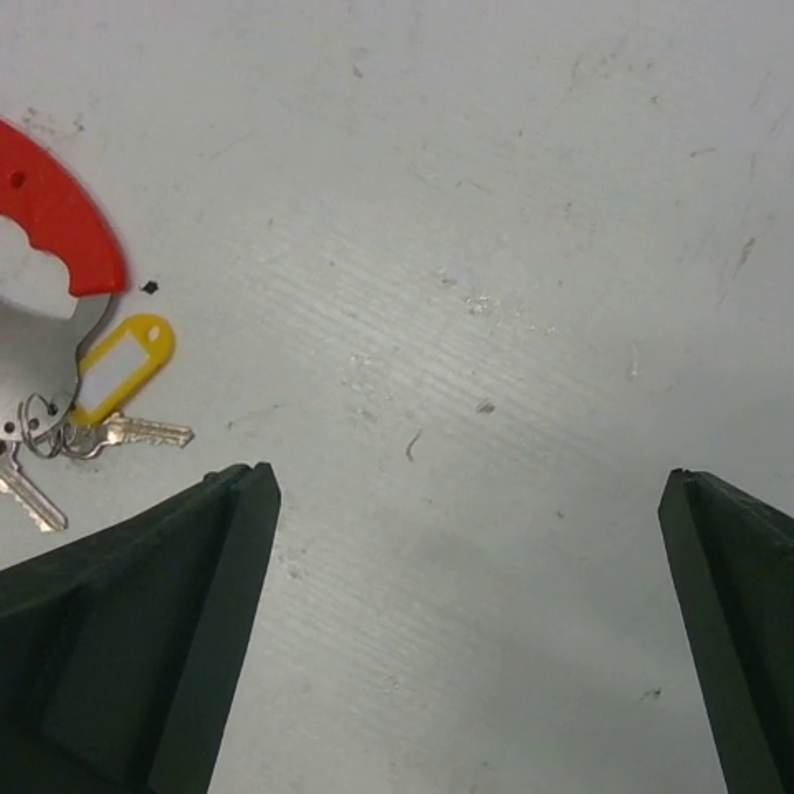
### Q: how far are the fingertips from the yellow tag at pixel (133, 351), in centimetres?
17.0 cm

